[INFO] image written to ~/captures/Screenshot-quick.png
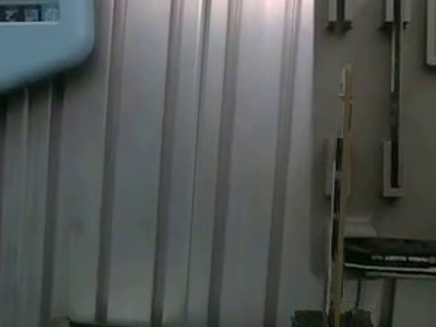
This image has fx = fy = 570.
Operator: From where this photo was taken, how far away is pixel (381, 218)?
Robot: about 37.1 centimetres
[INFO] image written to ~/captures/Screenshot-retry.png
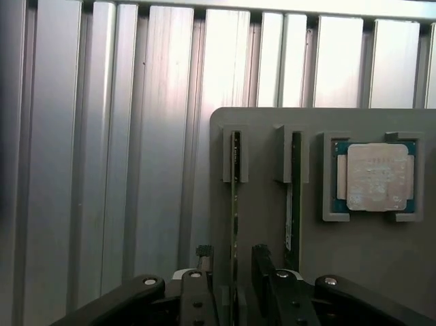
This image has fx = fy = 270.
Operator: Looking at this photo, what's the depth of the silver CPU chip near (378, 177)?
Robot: about 16.9 centimetres
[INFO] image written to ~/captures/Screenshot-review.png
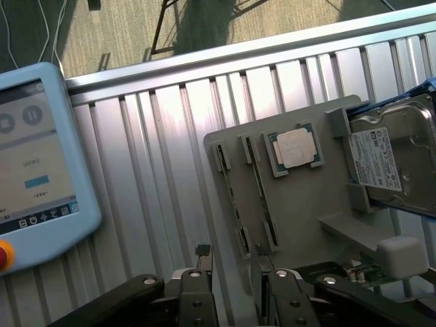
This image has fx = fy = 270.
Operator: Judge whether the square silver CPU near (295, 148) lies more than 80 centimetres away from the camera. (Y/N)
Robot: N
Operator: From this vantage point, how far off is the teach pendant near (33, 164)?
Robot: about 31.7 centimetres
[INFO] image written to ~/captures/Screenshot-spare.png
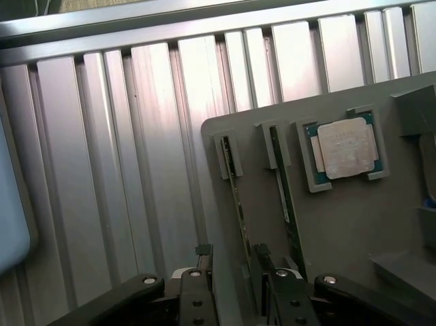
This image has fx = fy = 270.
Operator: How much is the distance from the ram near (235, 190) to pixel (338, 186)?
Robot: about 8.7 centimetres
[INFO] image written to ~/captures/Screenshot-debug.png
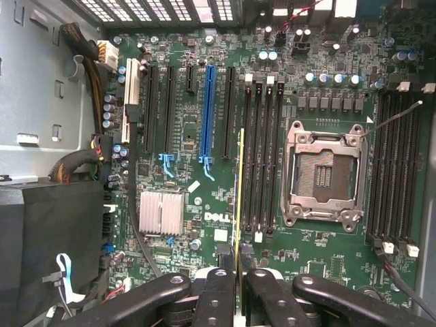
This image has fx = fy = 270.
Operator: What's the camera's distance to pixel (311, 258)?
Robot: about 26.3 centimetres
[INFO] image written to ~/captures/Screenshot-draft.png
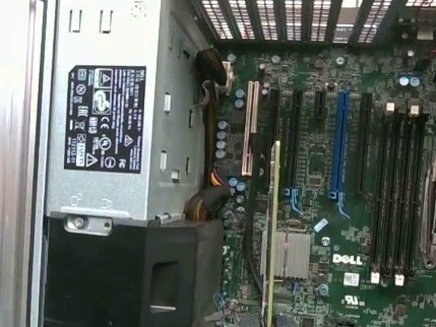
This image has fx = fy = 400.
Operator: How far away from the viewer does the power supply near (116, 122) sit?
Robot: about 25.0 centimetres
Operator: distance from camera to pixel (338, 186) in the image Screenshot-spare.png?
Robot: about 21.8 centimetres
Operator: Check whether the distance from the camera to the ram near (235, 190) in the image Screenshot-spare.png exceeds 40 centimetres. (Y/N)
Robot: N
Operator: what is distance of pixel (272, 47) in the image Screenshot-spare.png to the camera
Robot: about 22.6 centimetres
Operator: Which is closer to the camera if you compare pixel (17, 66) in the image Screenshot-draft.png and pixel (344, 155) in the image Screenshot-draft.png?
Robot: pixel (344, 155) in the image Screenshot-draft.png
